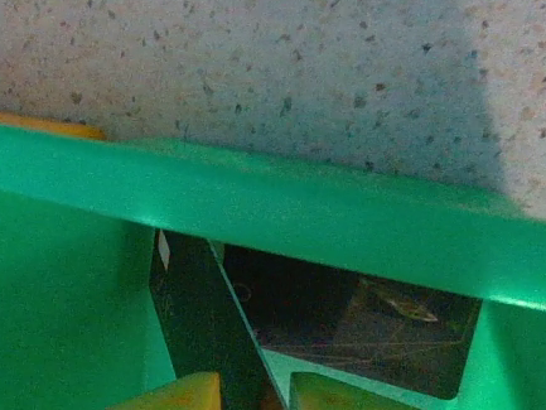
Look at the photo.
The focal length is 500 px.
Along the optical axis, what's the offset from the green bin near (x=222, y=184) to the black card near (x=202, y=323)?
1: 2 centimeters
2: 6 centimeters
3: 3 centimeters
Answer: 2
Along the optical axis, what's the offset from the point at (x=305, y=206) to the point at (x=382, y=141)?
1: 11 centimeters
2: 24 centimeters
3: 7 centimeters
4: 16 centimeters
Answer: 3
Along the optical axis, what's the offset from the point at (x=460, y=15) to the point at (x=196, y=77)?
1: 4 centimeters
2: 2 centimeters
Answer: 2
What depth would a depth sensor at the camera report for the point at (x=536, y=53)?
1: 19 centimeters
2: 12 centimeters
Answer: 2
